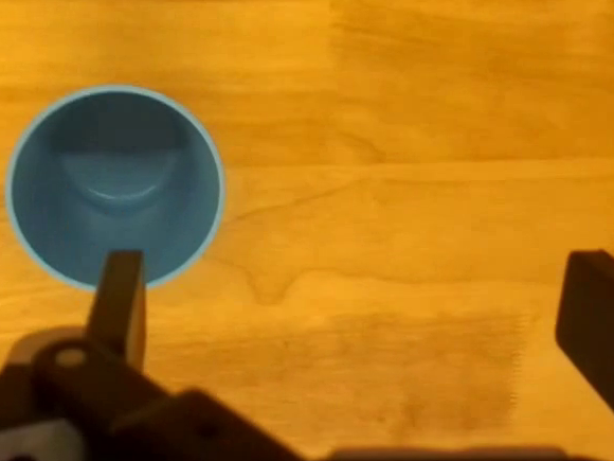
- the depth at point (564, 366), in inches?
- approx. 16.5 inches
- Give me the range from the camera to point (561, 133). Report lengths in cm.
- approx. 37.9 centimeters
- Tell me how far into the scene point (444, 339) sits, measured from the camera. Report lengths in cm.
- approx. 40.2 centimeters
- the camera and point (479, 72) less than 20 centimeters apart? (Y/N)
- N
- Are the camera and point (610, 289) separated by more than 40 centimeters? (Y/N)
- N
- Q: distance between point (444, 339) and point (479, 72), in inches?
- approx. 5.2 inches
